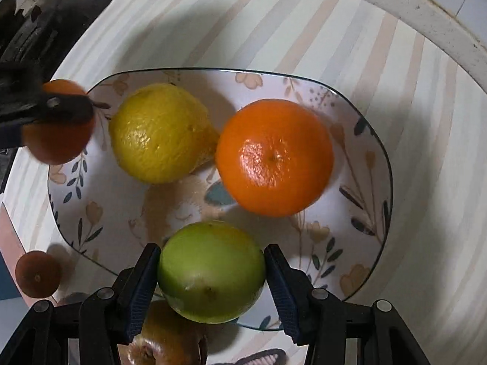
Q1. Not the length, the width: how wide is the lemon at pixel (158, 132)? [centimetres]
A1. Around 6.0 centimetres.

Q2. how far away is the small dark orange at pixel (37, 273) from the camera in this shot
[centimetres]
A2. Around 16.9 centimetres.

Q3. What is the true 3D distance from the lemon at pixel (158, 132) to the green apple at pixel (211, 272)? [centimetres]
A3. Around 7.3 centimetres.

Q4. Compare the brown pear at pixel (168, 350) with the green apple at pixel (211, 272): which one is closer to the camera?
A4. The green apple.

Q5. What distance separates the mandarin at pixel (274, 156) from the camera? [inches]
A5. Around 3.9 inches.

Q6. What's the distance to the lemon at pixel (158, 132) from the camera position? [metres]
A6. Around 0.113 metres.

